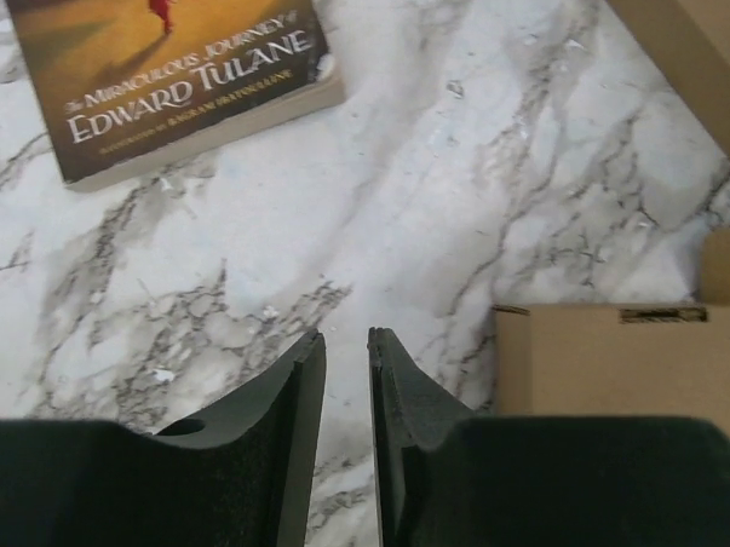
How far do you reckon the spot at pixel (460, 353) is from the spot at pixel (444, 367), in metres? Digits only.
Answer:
0.009
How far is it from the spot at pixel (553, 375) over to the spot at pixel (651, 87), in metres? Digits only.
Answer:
0.148
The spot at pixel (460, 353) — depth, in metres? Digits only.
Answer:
0.210
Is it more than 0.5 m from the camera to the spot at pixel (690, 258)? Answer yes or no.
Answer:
no
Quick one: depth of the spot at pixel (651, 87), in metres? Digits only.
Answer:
0.213
